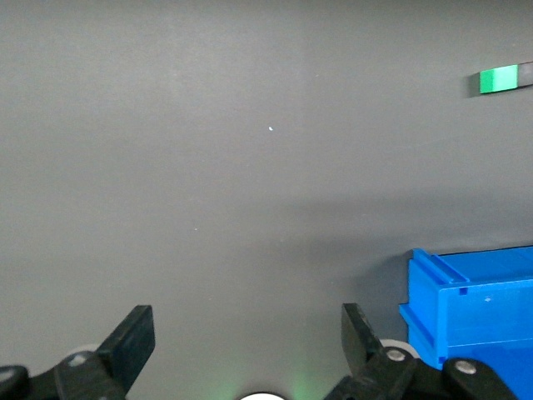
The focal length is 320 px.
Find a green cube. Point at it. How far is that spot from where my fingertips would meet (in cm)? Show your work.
Where the fingertips would meet: at (248, 325), depth ≈ 16.4 cm
Green cube: at (502, 78), depth ≈ 50.9 cm
Forward = object depth - fingertip depth = 50.9 - 16.4 = 34.5 cm
Right of the fingertips ≈ 38.2 cm
Down from the fingertips ≈ -26.1 cm
Distance = √(forward² + right² + down²) = √(34.5² + 38.2² + (-26.1)²) = 57.7 cm
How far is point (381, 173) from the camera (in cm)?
56.9
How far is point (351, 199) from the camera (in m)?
0.579
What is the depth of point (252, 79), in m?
0.532
